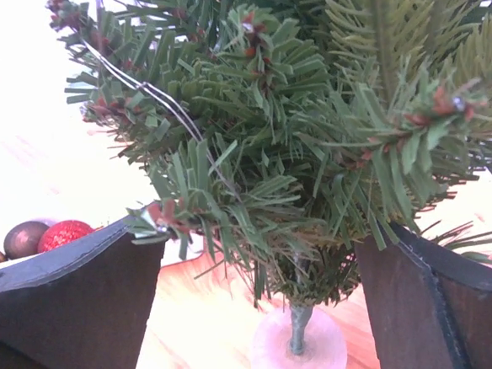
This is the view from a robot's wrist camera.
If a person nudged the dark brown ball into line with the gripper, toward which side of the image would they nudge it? right
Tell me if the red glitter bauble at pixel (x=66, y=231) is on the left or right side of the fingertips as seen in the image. left
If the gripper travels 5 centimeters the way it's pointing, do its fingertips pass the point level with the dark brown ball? no
